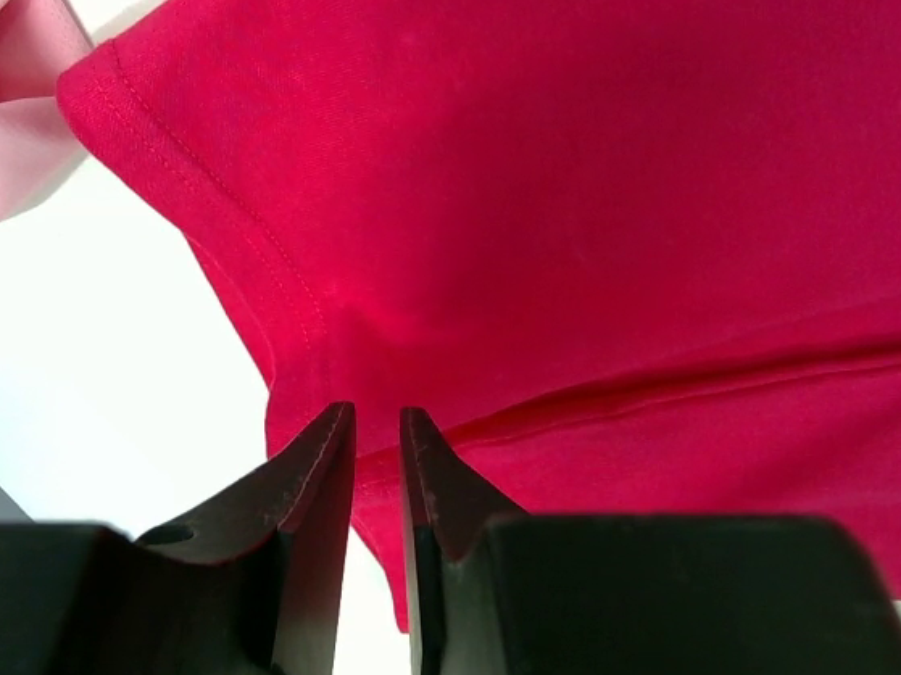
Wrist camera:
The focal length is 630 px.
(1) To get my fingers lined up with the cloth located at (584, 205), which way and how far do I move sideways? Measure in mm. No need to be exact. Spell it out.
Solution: right forty-eight millimetres
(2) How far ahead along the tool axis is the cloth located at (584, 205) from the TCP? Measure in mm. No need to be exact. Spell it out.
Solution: thirty-five millimetres
